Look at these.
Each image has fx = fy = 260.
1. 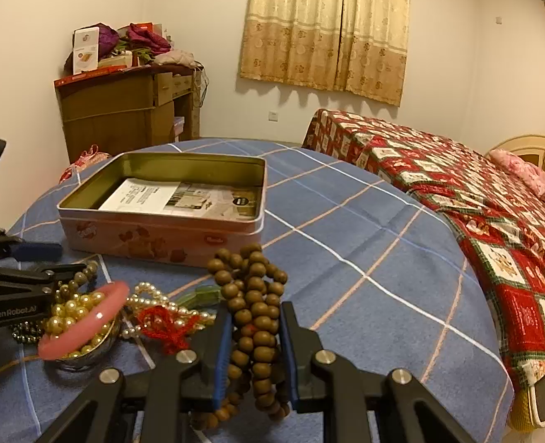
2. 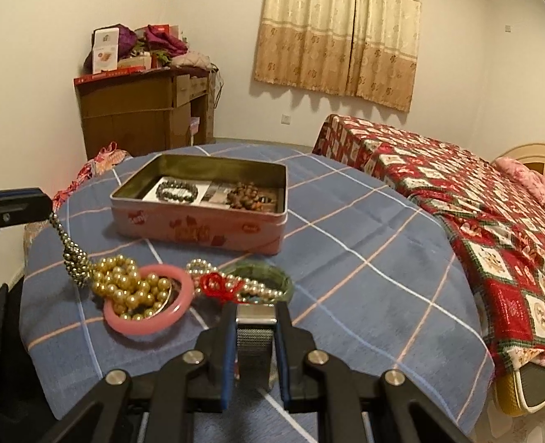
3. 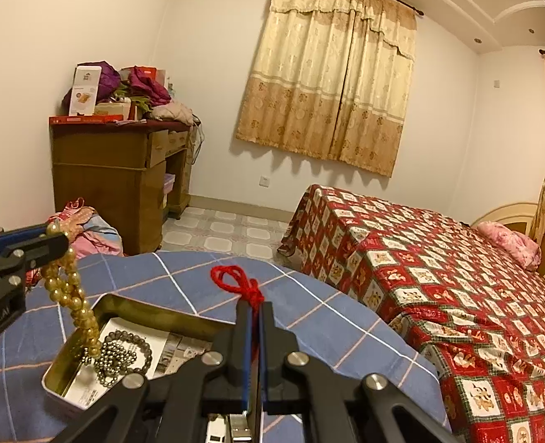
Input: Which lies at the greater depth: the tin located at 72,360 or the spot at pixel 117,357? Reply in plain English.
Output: The spot at pixel 117,357 is further.
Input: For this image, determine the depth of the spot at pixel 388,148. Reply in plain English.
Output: It's 85.7in away.
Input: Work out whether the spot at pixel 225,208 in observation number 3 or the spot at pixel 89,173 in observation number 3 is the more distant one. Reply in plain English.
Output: The spot at pixel 225,208 in observation number 3 is the farther one.
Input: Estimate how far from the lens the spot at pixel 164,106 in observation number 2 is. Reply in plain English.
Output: About 42.9in from the camera.
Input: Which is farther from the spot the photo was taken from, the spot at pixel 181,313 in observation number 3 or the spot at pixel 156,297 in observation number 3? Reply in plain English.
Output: Looks like the spot at pixel 156,297 in observation number 3.
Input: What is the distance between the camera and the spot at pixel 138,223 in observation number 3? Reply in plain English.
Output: 43.9in or so.
